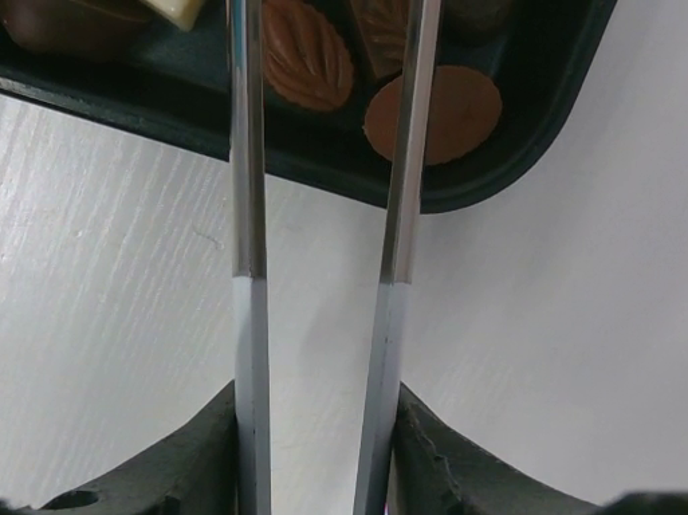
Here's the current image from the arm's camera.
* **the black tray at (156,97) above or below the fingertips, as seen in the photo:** above
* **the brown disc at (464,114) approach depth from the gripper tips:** 6 cm
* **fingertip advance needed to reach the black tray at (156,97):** 5 cm
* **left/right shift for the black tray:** left by 4 cm
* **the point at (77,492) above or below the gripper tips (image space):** below
